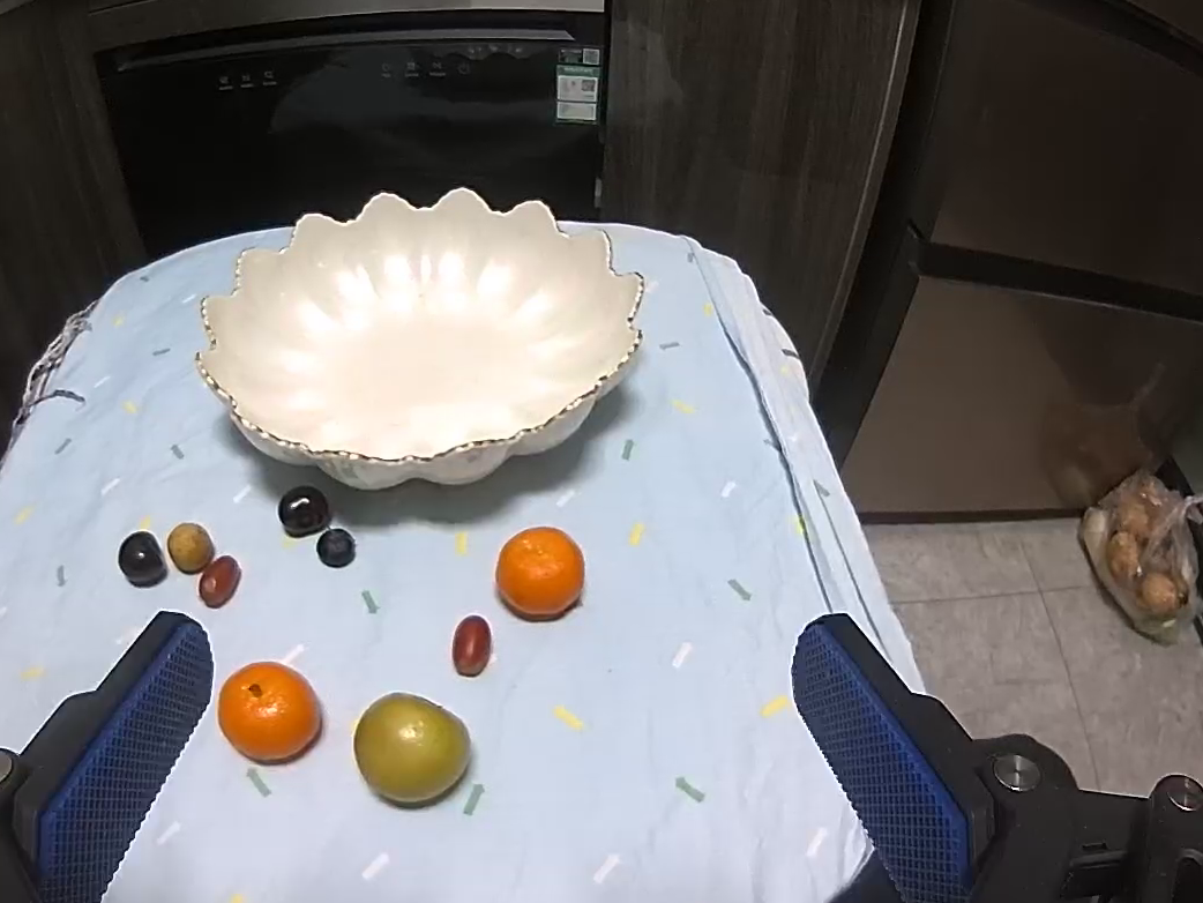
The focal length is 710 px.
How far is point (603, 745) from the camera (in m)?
0.292
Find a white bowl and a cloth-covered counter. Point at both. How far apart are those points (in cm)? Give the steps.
White bowl: pixel (423, 349), depth ≈ 49.5 cm
Cloth-covered counter: pixel (641, 777), depth ≈ 27.8 cm
Offset in the image plane ≈ 23.4 cm
Depth offset = 49.5 - 27.8 = 21.7 cm
Straight-line distance = sqrt(offset in the image plane^2 + depth offset^2) = sqrt(23.4^2 + 21.7^2) = 31.9 cm
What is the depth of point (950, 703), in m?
0.745
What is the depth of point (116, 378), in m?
0.482
